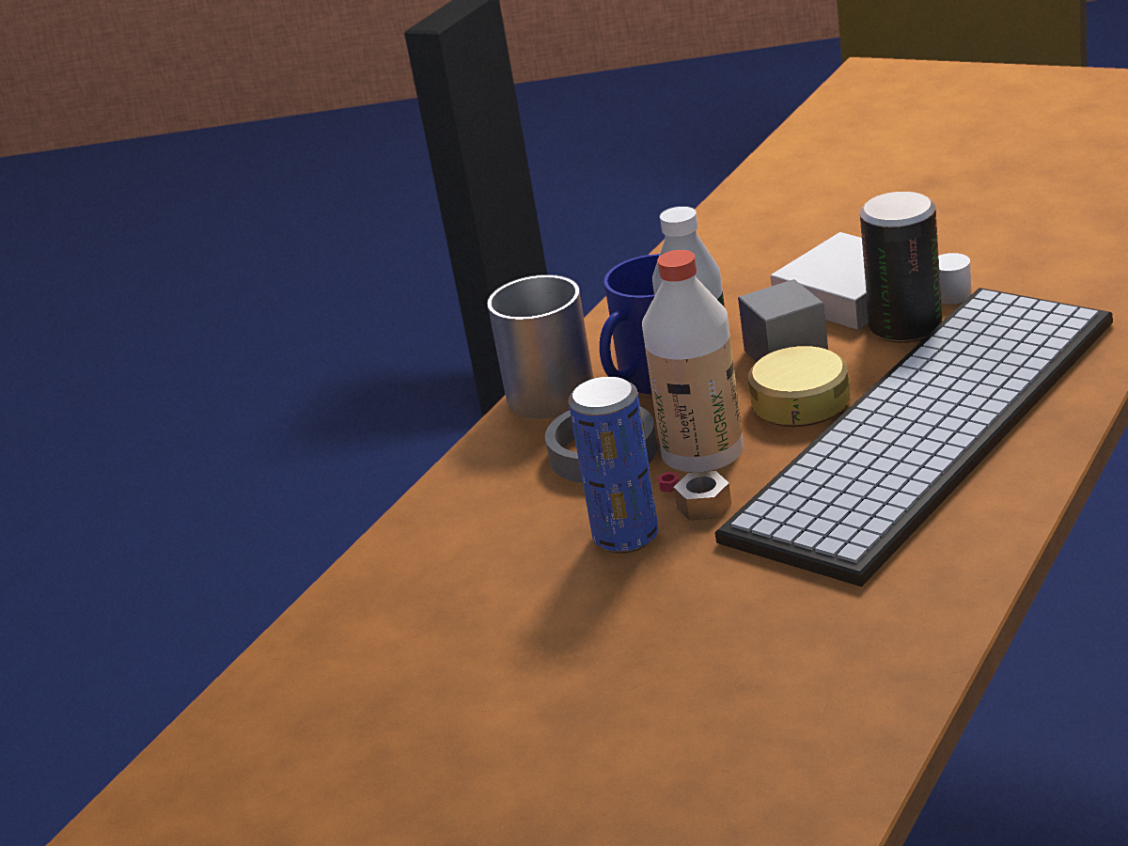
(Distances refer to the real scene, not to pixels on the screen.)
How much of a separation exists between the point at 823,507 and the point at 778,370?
19.1cm

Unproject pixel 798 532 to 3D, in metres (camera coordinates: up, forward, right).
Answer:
(-0.083, 1.432, 0.179)

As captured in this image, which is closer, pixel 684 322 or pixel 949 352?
pixel 684 322

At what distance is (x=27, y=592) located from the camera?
311.3 cm

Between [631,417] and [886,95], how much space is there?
92.4 centimetres

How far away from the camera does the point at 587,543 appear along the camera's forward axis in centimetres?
149.4

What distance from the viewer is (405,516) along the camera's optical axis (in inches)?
61.79

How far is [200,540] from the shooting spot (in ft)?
10.403

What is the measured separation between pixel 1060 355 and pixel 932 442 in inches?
6.79

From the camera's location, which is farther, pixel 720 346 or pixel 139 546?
pixel 139 546

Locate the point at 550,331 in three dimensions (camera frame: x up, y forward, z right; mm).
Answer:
(79, 1631, -12)

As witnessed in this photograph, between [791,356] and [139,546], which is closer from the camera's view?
[791,356]

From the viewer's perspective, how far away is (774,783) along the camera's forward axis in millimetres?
1223

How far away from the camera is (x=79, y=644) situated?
296.0 cm

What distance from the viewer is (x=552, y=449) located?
1579mm

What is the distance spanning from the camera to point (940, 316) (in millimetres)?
1693

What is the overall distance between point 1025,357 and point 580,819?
2.046ft
